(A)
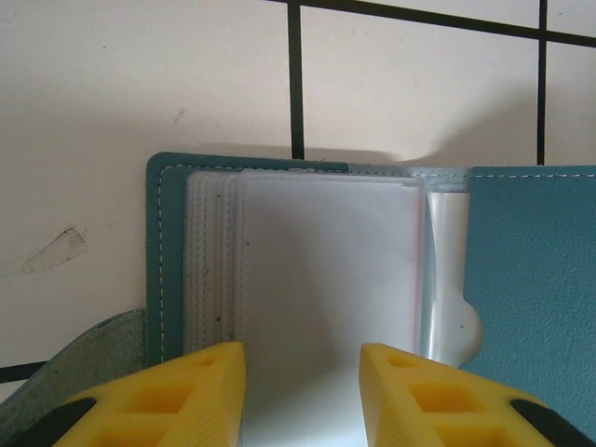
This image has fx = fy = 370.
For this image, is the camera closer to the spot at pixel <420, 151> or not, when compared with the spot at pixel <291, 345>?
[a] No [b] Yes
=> [a] No
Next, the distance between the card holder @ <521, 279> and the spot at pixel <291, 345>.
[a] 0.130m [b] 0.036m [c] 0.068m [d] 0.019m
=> [c] 0.068m
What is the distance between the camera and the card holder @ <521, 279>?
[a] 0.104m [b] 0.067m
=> [a] 0.104m
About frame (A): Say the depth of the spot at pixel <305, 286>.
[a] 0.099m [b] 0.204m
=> [a] 0.099m
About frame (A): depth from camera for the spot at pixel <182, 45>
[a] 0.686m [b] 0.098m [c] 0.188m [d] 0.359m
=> [b] 0.098m
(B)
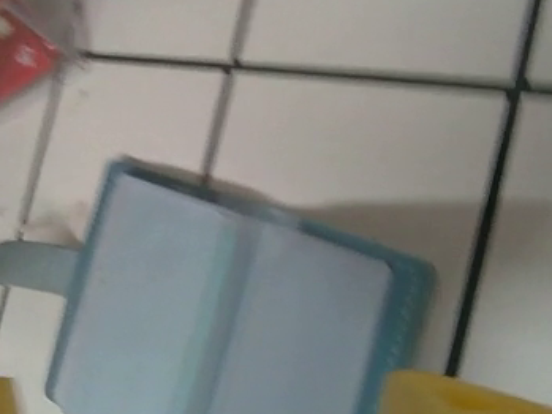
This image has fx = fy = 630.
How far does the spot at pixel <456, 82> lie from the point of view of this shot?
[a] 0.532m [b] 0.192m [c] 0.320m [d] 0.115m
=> [b] 0.192m
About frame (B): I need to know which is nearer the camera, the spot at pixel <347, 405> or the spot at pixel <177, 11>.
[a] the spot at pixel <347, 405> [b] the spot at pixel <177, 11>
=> [a] the spot at pixel <347, 405>
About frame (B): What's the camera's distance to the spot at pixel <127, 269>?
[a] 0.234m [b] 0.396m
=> [a] 0.234m
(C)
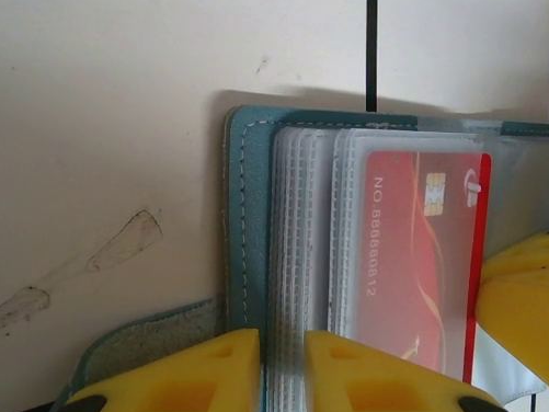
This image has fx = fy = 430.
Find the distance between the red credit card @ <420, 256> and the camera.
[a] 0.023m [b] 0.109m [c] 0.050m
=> [b] 0.109m
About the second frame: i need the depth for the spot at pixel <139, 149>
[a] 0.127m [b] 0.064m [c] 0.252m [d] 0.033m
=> [c] 0.252m
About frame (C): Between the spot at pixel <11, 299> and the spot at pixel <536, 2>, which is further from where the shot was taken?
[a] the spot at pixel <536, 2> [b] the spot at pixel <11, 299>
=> [a] the spot at pixel <536, 2>
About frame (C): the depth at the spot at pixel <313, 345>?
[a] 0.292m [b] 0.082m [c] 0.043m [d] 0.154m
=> [b] 0.082m
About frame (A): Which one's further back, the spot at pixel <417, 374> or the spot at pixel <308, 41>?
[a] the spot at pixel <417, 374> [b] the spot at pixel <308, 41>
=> [b] the spot at pixel <308, 41>
